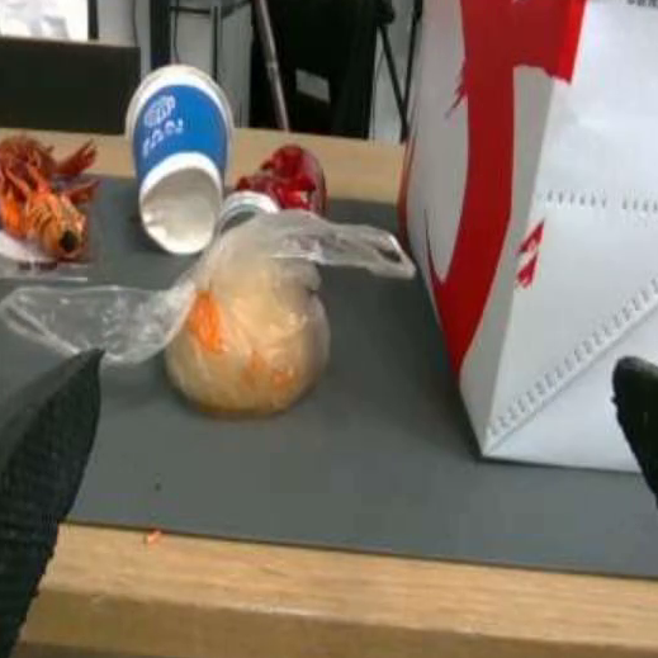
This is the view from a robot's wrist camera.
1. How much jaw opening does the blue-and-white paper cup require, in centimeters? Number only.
7.2
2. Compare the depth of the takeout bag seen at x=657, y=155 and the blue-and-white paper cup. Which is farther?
blue-and-white paper cup
